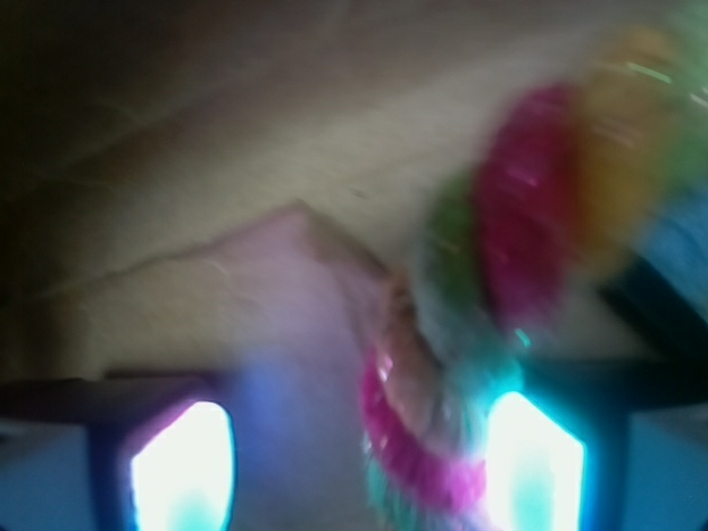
If you stretched a string from the spot at x=264, y=413 straight to the spot at x=656, y=16, how long would it be? Roughly is fine.

Just about 11 centimetres.

Measure the spot at x=100, y=254 to the spot at x=651, y=185, straight line. Roughly is fine.

Straight line: 12 centimetres.

Please determine how far apart the spot at x=321, y=306 and the spot at x=571, y=148 are. Roughly is fine.

Estimated: 6 centimetres.

What's the z-distance of the spot at x=214, y=208 from the camera? Roughly is fine.

The spot at x=214, y=208 sits about 8 centimetres away.

Guess how far the spot at x=264, y=413 is from the lens. Roughly is fine.

8 centimetres from the camera.

From where this photo was taken, how far away is the spot at x=321, y=306? Roughly is fine.

About 8 centimetres.

